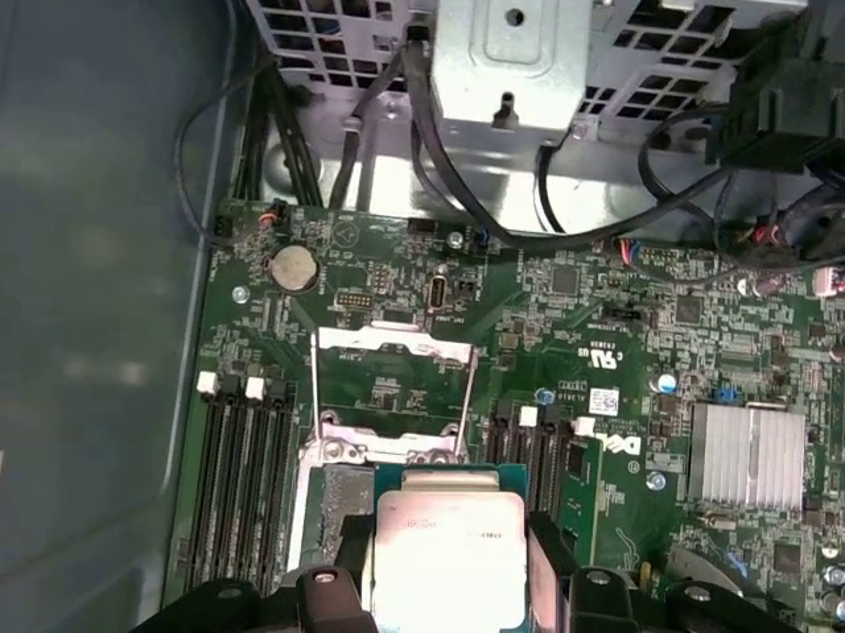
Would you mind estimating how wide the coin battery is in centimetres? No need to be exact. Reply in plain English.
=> Something like 2 cm.
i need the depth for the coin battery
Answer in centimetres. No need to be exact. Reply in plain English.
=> Somewhere near 23 cm.
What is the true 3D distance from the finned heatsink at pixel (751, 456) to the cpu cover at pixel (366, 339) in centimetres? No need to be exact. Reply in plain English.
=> ~18 cm
